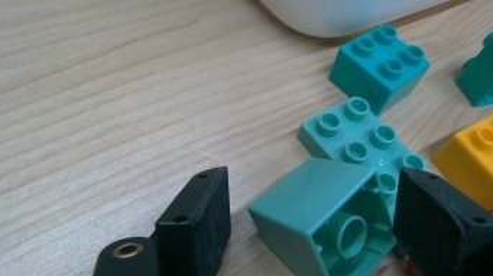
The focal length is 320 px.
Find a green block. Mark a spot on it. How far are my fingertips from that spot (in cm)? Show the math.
Where the fingertips would meet: pixel (309, 194), depth ≈ 11.4 cm
Green block: pixel (304, 227), depth ≈ 7.2 cm
Ahead = object depth − fingertip depth = 7.2 − 11.4 = -4.2 cm
Right of the fingertips ≈ -0.5 cm
Down from the fingertips ≈ 0.5 cm
Straight-line distance = √(ahead² + right² + down²) = √((-4.2)² + (-0.5)² + 0.5²) = 4.3 cm
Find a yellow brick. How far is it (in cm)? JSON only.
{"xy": [492, 161], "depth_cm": 12.0}
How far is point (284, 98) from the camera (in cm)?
14.4
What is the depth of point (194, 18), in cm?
16.1
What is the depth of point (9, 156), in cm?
10.9
